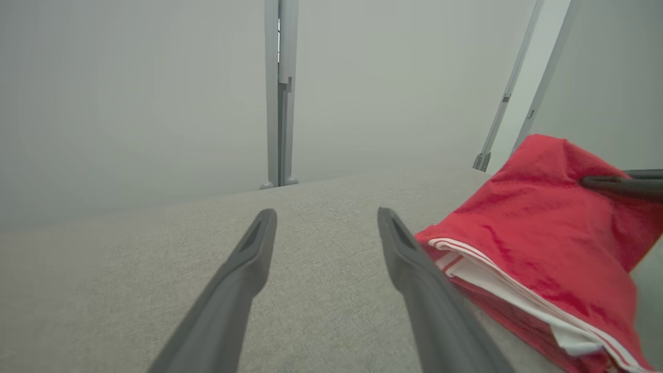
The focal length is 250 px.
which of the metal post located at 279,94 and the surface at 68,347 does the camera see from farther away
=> The metal post located at 279,94.
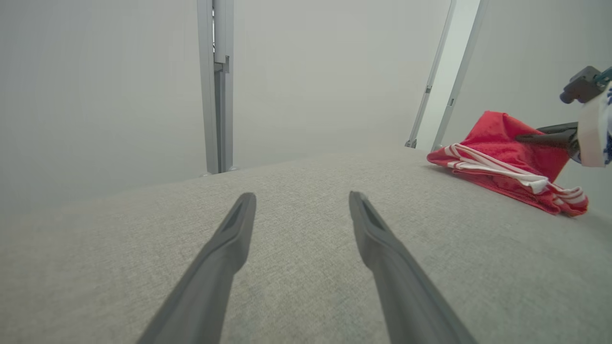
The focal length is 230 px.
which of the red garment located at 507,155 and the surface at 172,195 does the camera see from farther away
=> The red garment located at 507,155.
